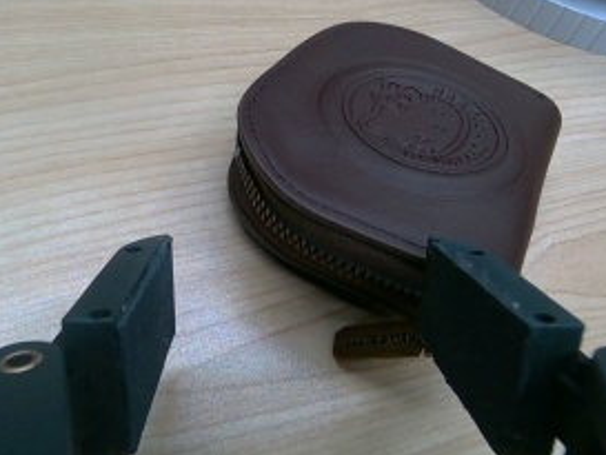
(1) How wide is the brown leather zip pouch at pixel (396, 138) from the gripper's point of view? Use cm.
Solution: It's about 8.4 cm across.
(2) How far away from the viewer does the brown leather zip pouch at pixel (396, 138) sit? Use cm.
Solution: Estimated at 13.3 cm.
